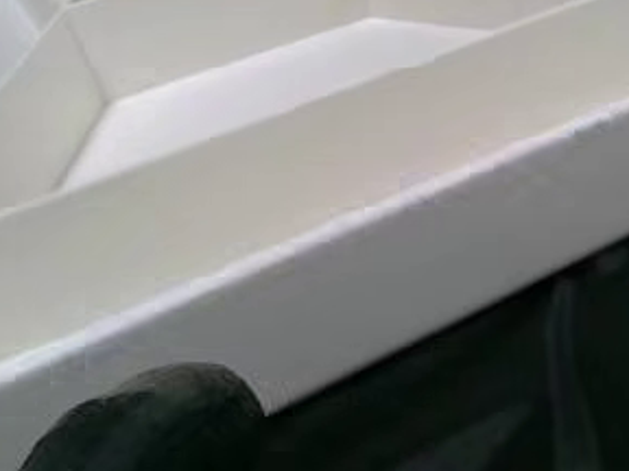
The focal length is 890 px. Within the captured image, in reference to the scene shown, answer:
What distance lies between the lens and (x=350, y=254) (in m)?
0.137

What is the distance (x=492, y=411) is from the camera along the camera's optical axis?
5.61 inches

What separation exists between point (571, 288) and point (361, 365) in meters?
0.045

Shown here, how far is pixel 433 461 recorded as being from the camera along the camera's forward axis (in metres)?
0.135

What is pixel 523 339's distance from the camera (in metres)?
0.157

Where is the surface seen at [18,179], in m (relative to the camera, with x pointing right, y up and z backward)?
(-0.064, 0.012, -0.206)

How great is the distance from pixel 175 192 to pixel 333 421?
49 mm

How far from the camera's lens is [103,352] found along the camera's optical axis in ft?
0.408

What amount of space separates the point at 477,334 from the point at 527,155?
35mm

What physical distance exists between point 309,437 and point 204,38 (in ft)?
0.488

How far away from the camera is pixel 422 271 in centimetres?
14.6

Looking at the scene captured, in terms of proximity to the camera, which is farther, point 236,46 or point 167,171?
point 236,46

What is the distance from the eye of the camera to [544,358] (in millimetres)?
151

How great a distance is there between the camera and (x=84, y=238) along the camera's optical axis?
155mm

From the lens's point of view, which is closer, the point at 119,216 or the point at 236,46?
the point at 119,216

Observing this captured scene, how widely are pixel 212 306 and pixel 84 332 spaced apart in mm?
18

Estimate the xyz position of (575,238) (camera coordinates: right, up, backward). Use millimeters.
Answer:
(49, 0, -161)

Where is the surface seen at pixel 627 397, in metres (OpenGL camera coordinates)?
(0.051, -0.026, -0.138)

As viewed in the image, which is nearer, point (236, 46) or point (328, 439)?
point (328, 439)

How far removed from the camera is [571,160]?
0.497 feet

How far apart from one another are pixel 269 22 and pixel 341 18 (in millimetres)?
23
